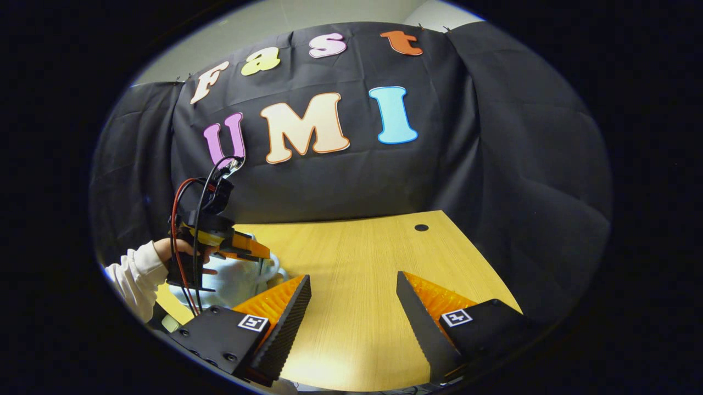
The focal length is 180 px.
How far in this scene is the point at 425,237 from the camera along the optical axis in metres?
0.57

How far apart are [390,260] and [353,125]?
0.59 metres

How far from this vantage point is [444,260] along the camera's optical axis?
436mm

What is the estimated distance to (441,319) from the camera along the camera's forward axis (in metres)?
0.07

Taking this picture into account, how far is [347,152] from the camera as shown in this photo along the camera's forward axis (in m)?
0.69

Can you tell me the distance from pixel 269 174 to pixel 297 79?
531 millimetres

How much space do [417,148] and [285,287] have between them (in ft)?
2.38

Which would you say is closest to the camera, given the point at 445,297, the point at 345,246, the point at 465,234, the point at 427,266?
the point at 445,297

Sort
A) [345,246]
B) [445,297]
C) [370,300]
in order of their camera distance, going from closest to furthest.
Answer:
[445,297] → [370,300] → [345,246]

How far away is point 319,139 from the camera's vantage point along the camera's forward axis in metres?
0.67

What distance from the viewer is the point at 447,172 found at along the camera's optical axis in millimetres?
710

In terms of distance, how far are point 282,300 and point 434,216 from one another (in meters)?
0.74

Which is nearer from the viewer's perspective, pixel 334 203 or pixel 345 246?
pixel 345 246

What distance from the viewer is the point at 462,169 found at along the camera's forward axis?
697 millimetres

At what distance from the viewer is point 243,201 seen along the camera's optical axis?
0.76 meters

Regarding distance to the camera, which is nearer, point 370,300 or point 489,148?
point 370,300

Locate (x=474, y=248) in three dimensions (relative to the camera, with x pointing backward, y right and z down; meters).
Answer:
(-0.445, 0.393, 0.164)

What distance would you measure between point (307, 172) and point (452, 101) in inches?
30.75

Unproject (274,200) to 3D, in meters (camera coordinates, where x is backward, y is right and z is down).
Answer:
(-0.763, -0.359, -0.013)

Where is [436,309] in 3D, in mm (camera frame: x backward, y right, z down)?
(-80, 52, 74)

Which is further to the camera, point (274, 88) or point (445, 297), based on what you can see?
point (274, 88)

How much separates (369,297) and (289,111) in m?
0.82

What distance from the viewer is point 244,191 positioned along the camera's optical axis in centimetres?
74.4
